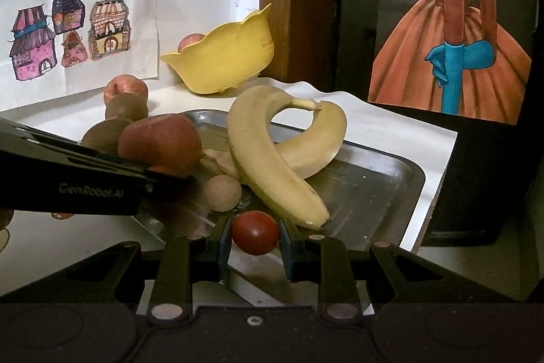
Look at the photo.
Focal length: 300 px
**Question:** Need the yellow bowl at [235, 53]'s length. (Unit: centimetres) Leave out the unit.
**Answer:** 16.6

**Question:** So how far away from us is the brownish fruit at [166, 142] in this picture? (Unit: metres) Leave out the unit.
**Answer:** 0.223

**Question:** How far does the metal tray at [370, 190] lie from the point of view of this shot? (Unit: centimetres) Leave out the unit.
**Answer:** 23.8

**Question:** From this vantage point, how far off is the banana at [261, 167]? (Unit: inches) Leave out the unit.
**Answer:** 8.0

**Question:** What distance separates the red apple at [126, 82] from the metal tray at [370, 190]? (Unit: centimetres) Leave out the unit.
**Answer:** 34.1

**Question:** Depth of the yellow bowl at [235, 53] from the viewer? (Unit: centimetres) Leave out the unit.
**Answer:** 43.3

